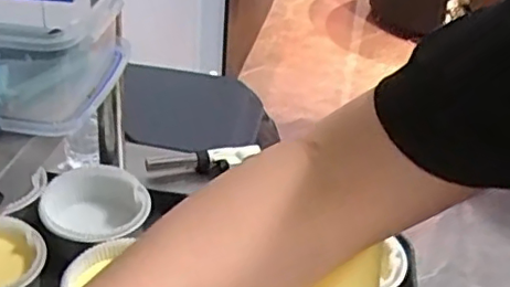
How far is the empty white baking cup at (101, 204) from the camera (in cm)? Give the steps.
Opposite edges: (38, 205), (151, 205)
True size ≈ 14.4 cm
Apparent size = 151 - 38 = 113 px
Focal length ≈ 660 px
Distance from the camera = focal length · true size / apparent size = 660 · 14.4 / 113 = 84.1 cm
